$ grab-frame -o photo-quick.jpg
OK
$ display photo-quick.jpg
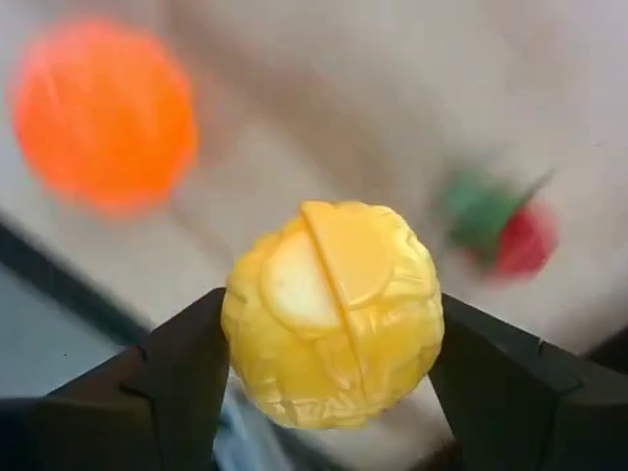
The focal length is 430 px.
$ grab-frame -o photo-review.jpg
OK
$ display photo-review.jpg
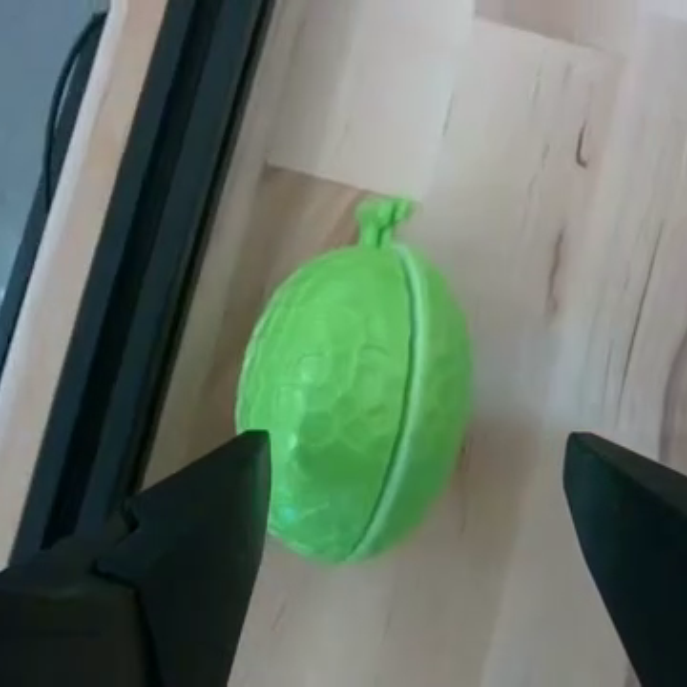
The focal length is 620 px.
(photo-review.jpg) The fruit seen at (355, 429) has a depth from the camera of 0.12 meters.
